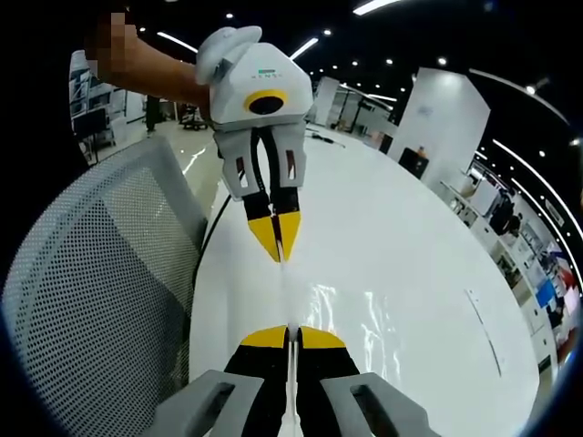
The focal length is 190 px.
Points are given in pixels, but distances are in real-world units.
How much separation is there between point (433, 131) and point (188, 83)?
3.03 m

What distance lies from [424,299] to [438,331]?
2.88 inches

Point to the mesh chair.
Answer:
[91,273]

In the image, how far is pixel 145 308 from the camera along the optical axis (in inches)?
5.55

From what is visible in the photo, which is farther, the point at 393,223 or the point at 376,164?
the point at 376,164

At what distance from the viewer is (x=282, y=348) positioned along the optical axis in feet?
0.26

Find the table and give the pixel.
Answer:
[419, 228]

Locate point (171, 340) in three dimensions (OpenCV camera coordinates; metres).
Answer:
(-0.130, 0.116, 0.159)

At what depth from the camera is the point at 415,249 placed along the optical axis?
40.1 centimetres

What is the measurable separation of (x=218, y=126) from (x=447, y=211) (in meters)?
1.16

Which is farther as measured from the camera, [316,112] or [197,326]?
[316,112]

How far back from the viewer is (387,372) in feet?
0.57

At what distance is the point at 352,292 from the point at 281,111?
0.25 m

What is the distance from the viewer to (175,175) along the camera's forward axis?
0.806 feet

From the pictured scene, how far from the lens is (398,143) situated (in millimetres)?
2540

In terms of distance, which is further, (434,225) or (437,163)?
(437,163)

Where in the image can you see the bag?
[357, 320]

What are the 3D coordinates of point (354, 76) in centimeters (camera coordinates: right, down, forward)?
(188.6, -467.1, 400.7)

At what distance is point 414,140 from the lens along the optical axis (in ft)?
7.31

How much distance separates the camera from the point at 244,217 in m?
0.33
